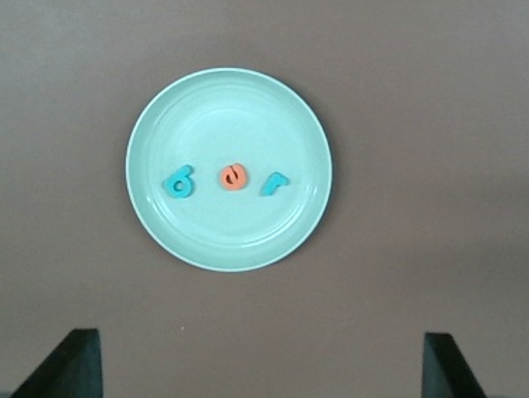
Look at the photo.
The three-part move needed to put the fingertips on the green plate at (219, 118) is 6.8 cm left, 4.2 cm up and 38.8 cm forward.
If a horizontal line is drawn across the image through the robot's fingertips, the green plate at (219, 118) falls above it.
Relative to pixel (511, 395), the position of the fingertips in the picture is higher.
